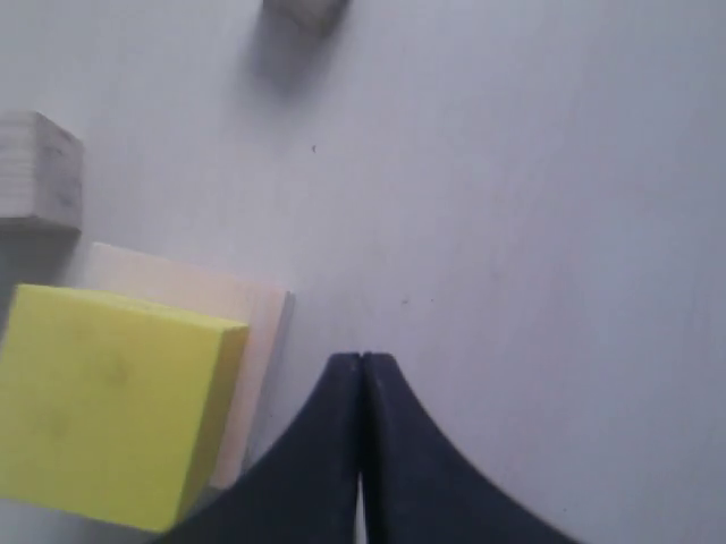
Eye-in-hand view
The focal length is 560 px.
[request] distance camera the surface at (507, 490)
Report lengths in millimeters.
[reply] 301
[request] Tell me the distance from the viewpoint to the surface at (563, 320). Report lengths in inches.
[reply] 12
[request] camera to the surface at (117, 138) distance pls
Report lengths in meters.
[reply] 0.30
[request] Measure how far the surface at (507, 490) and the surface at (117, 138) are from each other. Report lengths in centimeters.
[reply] 28
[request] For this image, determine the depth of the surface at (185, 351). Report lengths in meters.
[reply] 0.16
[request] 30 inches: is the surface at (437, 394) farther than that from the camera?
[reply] no
